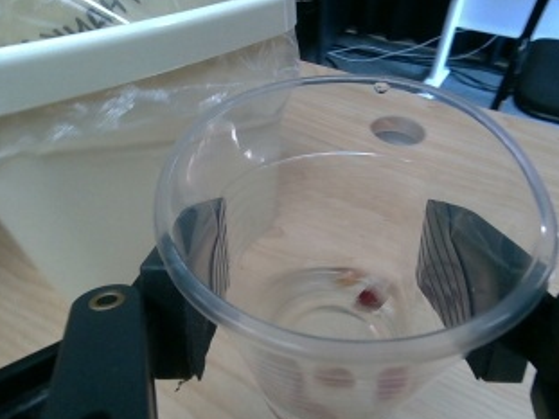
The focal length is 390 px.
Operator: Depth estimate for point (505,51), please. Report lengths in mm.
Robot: That's 1721 millimeters.
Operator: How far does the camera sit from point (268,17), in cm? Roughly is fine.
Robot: The depth is 16 centimeters.
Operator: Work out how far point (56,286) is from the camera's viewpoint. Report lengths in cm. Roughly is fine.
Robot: About 19 centimeters from the camera.
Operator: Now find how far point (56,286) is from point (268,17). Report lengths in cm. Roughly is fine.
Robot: Looks like 16 centimeters.
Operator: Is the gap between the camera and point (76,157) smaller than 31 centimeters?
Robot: Yes.
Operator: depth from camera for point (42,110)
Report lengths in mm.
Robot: Around 123 millimeters.
